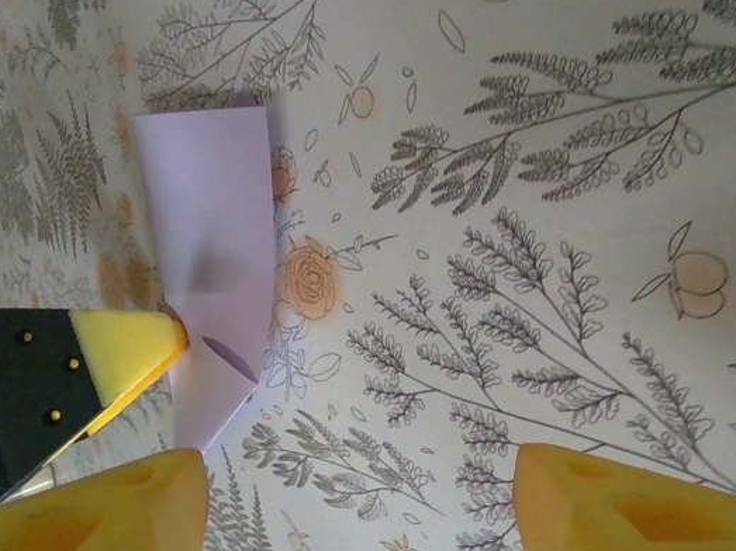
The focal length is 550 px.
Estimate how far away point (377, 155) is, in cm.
16.2
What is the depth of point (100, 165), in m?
0.31
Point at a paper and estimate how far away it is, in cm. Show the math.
Position in the image: (204, 159)
Endpoints: (199, 111), (236, 410)
Apparent size = √((236 - 199)² + (410 - 111)²) = 301 px
True size ≈ 12.8 cm
Depth = focal length × true size / apparent size = 550 × 12.8 / 301 = 23.4 cm
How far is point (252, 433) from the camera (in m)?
0.24
